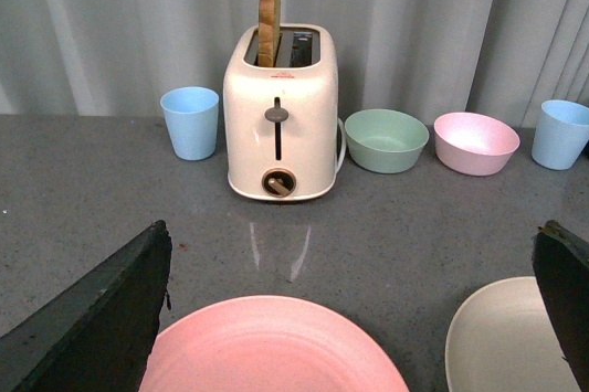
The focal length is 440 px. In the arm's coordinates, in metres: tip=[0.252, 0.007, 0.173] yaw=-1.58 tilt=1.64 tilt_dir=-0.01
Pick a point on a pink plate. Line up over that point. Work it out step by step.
Pink plate: at (249, 348)
Spot straight below the gripper: below the picture
Error right in the picture ≈ -0.055 m
Error up in the picture ≈ 0.184 m
Picture right, in the arm's axes = (cos(yaw), sin(yaw)) = (cos(-1.58), sin(-1.58)) = (-0.009, -1.000)
Picture up, in the arm's axes = (-sin(yaw), cos(yaw)) = (1.000, -0.009)
Move = error right × picture right + error up × picture up = -0.055 × (-0.009, -1.000) + 0.184 × (1.000, -0.009) = (0.184, 0.053) m
Goal = tip + move = (0.252, 0.007) + (0.184, 0.053) = (0.436, 0.060) m
Distance to move = √(0.184² + 0.053²) = 0.191 m
Lined up before the move (within 0.02 m)? 0.191 ≥ 0.02, so no
